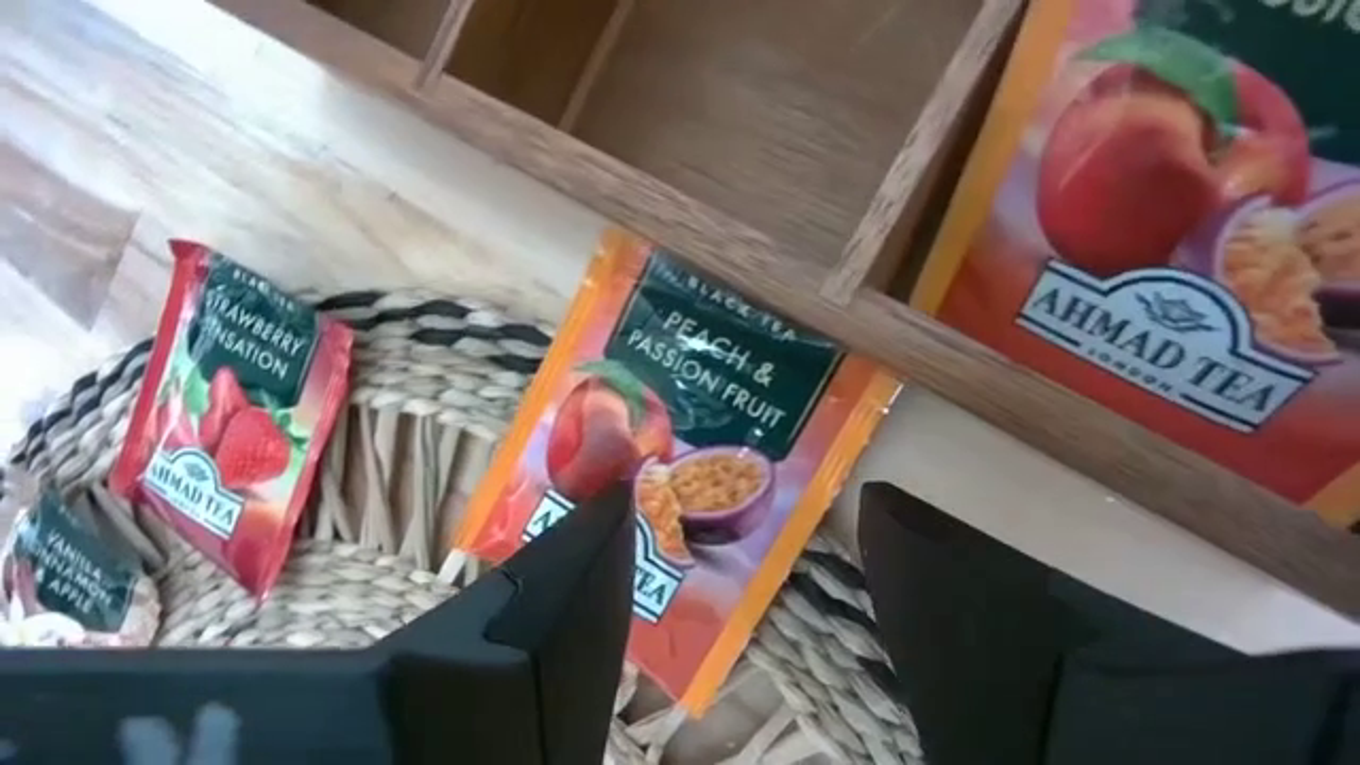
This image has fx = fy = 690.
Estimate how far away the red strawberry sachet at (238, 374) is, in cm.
18.2
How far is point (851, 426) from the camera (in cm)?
12.8
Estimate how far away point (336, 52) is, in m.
0.12
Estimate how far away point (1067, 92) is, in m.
0.08
